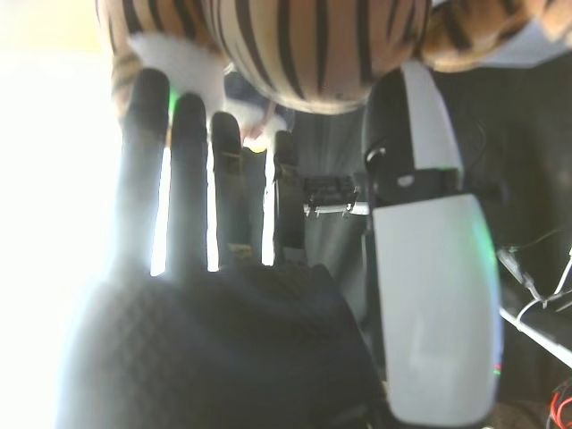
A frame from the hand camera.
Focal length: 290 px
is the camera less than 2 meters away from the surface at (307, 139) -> Yes.
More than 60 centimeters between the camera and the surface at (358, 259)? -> Yes.
